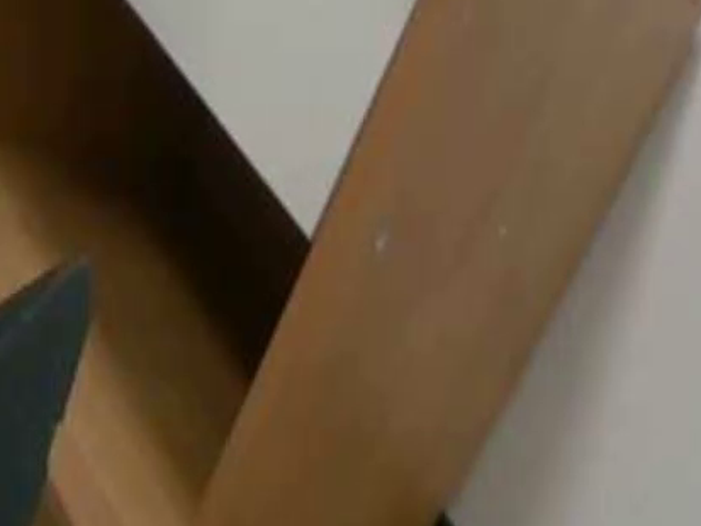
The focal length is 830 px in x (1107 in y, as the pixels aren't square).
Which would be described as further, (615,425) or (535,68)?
(615,425)

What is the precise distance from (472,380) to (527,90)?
22.4 centimetres

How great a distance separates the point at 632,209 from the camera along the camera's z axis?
0.617m

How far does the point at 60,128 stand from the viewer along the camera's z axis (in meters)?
0.733

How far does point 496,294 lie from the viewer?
55.1cm

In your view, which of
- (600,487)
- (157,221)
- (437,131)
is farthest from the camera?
(157,221)

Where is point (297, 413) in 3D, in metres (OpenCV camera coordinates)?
(-0.027, 0.057, 0.434)

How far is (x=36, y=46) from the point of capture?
67.3 cm

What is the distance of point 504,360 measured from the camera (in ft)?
2.092

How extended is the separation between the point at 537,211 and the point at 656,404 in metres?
0.175

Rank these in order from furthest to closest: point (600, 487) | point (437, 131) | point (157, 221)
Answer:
point (157, 221)
point (600, 487)
point (437, 131)

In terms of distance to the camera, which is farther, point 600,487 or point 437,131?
point 600,487

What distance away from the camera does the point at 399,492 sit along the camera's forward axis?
0.618 m

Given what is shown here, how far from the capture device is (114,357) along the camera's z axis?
0.611 m

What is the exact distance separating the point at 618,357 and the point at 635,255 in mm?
60

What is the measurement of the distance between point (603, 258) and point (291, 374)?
0.321 m

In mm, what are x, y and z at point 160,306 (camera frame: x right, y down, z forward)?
(-153, 25, 674)

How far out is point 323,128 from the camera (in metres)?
0.373

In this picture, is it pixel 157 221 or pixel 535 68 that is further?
pixel 157 221

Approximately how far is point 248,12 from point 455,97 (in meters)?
0.105

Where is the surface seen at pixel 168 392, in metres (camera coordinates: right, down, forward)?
(-0.133, 0.070, 0.617)

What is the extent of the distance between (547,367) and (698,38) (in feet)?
0.735

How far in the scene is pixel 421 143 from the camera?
1.243ft
